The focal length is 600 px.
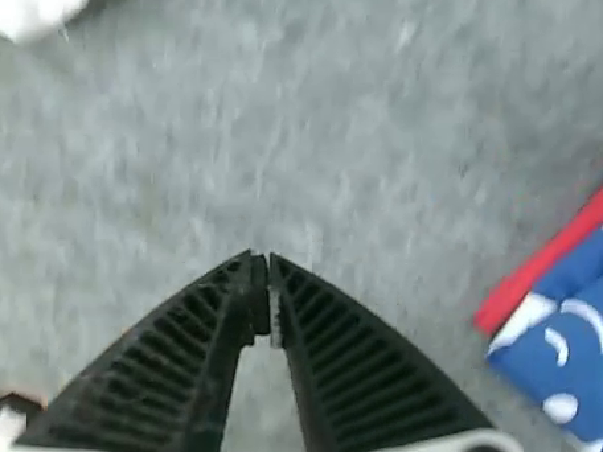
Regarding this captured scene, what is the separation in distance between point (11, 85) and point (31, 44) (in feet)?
0.05

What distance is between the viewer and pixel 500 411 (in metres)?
0.27

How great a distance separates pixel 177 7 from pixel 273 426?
17.9cm

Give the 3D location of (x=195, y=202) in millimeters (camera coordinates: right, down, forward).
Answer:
(-40, -9, 226)

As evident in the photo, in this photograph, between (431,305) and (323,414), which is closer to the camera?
(323,414)

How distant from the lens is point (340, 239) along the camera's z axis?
23.4cm

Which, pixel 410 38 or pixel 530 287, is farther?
pixel 530 287

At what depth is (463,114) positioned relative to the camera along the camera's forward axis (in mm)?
215

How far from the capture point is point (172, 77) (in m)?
0.21

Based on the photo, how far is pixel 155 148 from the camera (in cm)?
21.6

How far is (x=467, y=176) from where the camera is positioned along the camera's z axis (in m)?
0.23

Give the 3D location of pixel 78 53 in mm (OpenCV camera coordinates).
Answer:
(-76, -59, 202)

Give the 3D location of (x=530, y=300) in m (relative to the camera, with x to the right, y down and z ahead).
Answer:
(0.084, 0.027, 0.222)

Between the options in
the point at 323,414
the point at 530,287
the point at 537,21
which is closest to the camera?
the point at 323,414

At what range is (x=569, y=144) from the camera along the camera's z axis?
22.1 centimetres

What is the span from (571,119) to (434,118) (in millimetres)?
51

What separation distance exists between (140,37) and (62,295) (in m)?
0.11

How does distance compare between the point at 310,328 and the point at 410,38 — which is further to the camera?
the point at 410,38

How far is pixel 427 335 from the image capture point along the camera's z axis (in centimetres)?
25.4

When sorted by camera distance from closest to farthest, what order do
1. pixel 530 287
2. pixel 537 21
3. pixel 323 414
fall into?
pixel 323 414
pixel 537 21
pixel 530 287

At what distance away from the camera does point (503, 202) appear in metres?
0.23

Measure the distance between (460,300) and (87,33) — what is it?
0.570 ft

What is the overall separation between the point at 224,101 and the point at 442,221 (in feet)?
0.31
